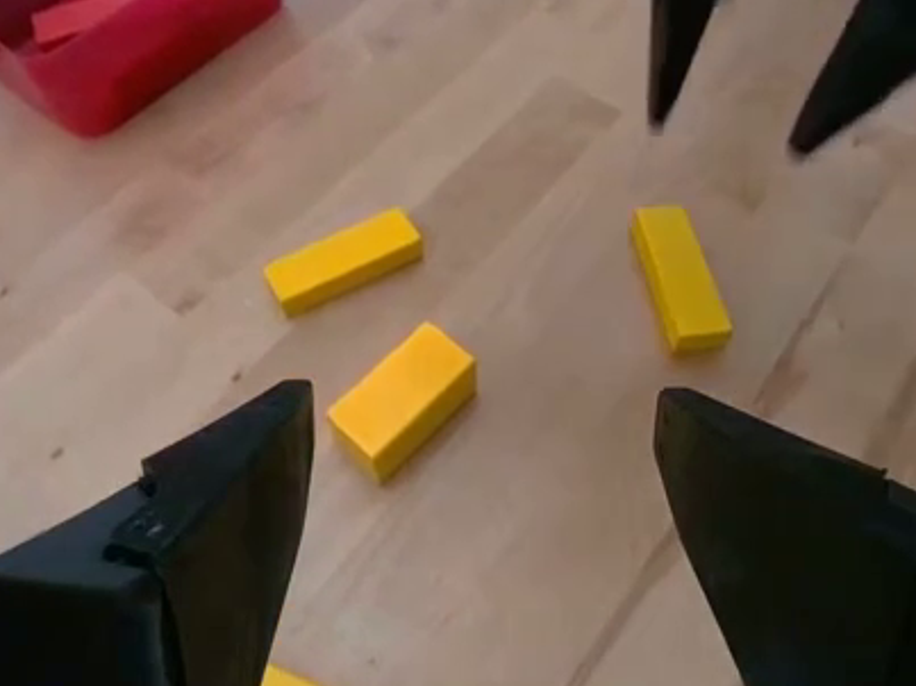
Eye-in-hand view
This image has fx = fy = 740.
Teleop here, how wide is the small yellow block seen at 678,275 so I can set the jaws? Report lengths in centimetres. Digits only. 2.8
how far the small yellow block seen at 678,275 from the red bin seen at 87,78
Report lengths in centimetres. Digits only. 32.7
Out of the red block seen at 73,17 and the small yellow block seen at 678,275, which is closer in? small yellow block
